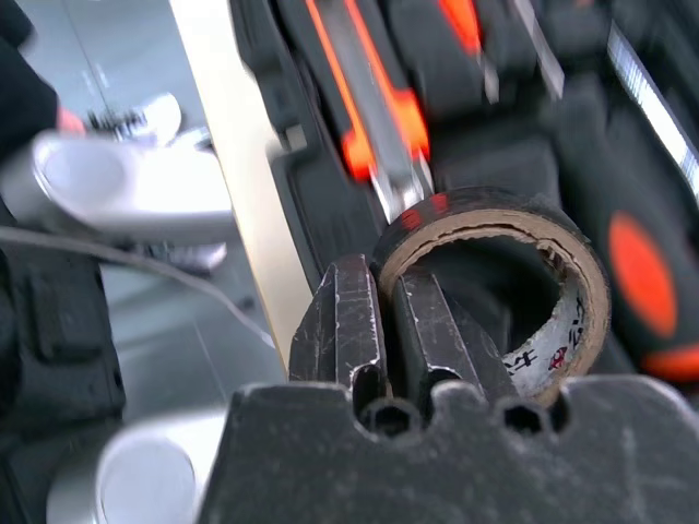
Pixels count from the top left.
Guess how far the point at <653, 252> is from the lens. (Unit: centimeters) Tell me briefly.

The point at <653, 252> has a depth from the camera of 12.1 cm.

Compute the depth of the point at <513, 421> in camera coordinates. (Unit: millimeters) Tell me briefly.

Looking through the camera, the point at <513, 421> is about 51 mm away.

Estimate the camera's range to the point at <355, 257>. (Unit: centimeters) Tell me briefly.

The point at <355, 257> appears at a camera distance of 8.9 cm.

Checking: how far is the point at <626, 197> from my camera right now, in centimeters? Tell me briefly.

From the lens, the point at <626, 197> is about 12.9 cm away.

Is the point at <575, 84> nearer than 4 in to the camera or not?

no

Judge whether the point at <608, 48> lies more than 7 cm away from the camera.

yes

